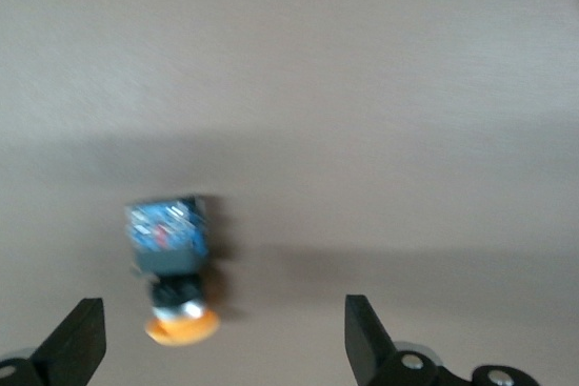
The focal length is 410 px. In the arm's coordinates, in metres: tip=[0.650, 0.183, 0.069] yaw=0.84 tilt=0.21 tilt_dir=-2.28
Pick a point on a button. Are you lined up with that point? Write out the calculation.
Button: at (182, 328)
Going straight down, the gripper lands at: (263, 244)
Gap right in the picture ≈ -0.042 m
Gap up in the picture ≈ -0.042 m
Picture right, in the arm's axes = (cos(yaw), sin(yaw)) = (cos(0.84), sin(0.84)) = (0.667, 0.745)
Picture up, in the arm's axes = (-sin(yaw), cos(yaw)) = (-0.745, 0.667)
Move = gap right × picture right + gap up × picture up = -0.042 × (0.667, 0.745) + (-0.042) × (-0.745, 0.667) = (0.003, -0.059) m
New position = tip + move = (0.650, 0.183) + (0.003, -0.059) = (0.653, 0.124) m
Distance to move = √(0.003² + (-0.059)²) = 0.059 m
Lined up (within 0.02 m)? 0.059 ≥ 0.02, so no
